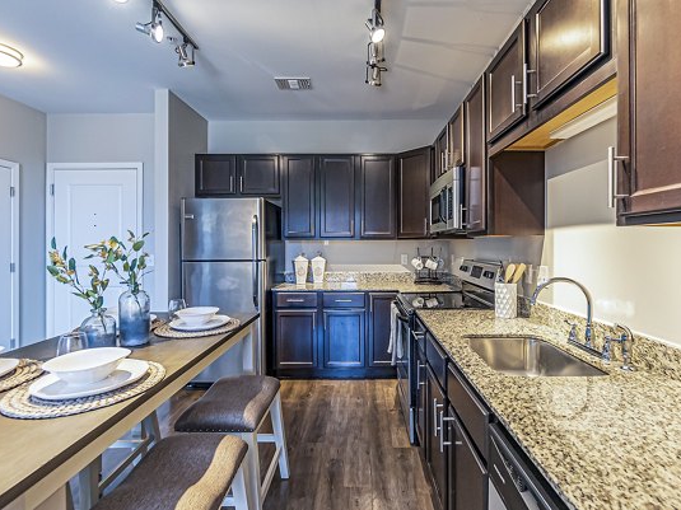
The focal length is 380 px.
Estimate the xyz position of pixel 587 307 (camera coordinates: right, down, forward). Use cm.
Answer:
(108, 23, 163)

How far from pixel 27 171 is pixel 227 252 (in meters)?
2.25

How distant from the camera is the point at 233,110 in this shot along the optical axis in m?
3.98

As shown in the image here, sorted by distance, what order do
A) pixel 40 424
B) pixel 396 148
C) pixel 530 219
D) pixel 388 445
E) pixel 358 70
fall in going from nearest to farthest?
pixel 40 424
pixel 530 219
pixel 388 445
pixel 358 70
pixel 396 148

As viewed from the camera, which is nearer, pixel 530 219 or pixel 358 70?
pixel 530 219

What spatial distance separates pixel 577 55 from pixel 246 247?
292 cm

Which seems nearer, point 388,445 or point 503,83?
point 503,83

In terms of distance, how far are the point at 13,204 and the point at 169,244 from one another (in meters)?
1.66

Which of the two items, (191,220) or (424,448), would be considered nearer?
(424,448)

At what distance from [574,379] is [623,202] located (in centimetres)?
59

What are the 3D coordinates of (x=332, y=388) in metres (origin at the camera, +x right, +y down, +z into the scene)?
(-0.07, 1.23, 3.53)

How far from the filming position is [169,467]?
1234 millimetres

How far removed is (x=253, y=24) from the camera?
2.39m

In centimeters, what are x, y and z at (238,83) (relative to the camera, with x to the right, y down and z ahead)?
(-86, -146, 330)

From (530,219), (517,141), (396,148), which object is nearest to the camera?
(517,141)

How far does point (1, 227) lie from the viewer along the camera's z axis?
12.1 feet

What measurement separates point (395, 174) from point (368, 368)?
1993 mm

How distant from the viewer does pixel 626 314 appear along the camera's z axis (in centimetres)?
141

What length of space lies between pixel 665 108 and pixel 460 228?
5.54 ft

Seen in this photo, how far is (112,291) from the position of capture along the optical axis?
4.00 meters

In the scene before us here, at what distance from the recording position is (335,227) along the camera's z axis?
13.3 ft

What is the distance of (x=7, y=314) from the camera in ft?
12.2

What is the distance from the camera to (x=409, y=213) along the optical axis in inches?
157
